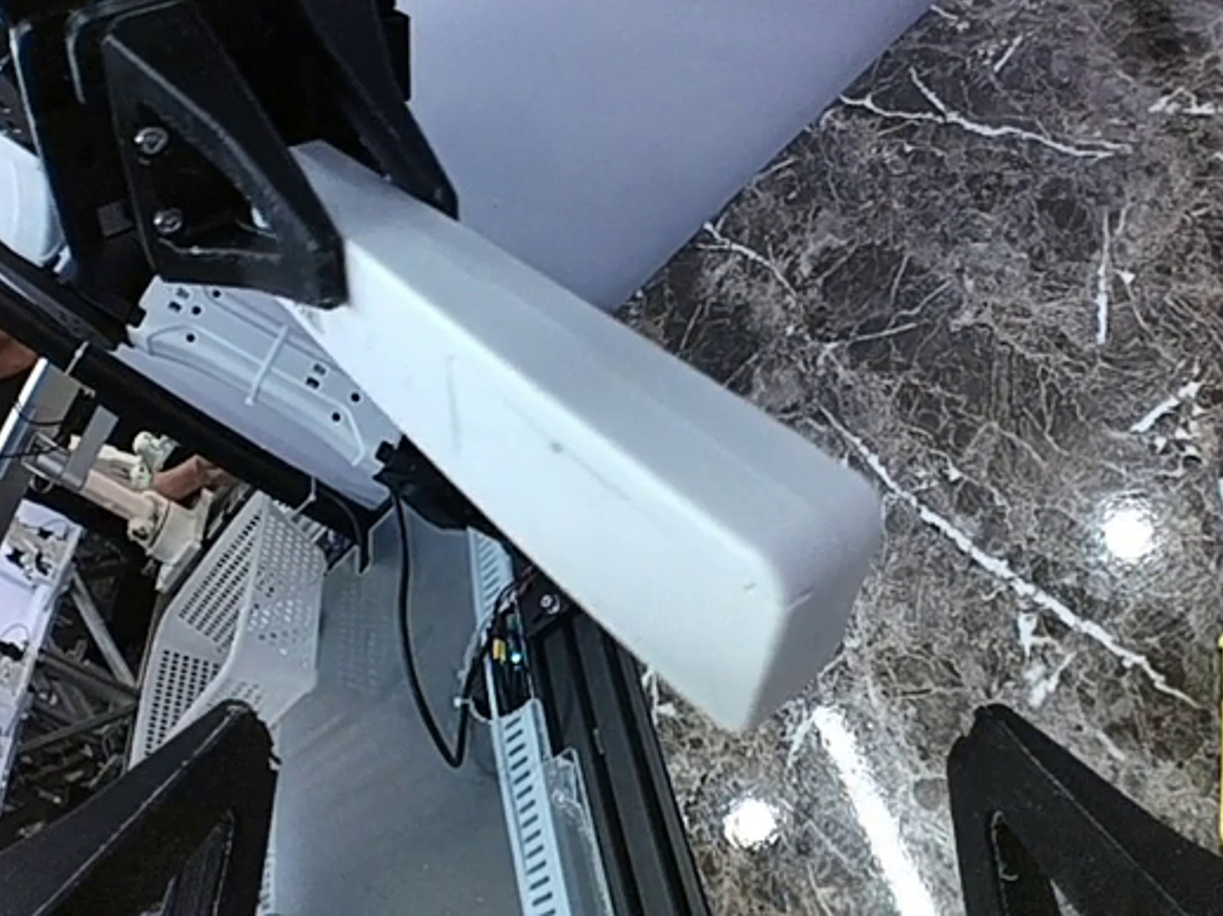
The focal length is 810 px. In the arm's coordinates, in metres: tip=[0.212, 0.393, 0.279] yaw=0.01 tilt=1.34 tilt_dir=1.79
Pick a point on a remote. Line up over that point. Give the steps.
Remote: at (591, 445)
Going straight down, the gripper lands at: (1089, 863)
Offset right in the image ~ 0.018 m, after correcting for the viewing angle (in raw pixels, the point is left of the landing spot)
Offset up in the image ~ 0.029 m
Image right, in the arm's axes = (cos(yaw), sin(yaw)) = (cos(0.01), sin(0.01)) = (1.000, 0.010)
Image up, in the arm's axes = (-sin(yaw), cos(yaw)) = (-0.010, 1.000)
Move = offset right * image right + offset up * image up = 0.018 * (1.000, 0.010) + 0.029 * (-0.010, 1.000) = (0.018, 0.029) m
New position = tip + move = (0.212, 0.393) + (0.018, 0.029) = (0.230, 0.422) m
Length of the move = sqrt(0.018**2 + 0.029**2) = 0.034 m
Lined up before moving (within 0.02 m)? 0.034 >= 0.02, so no
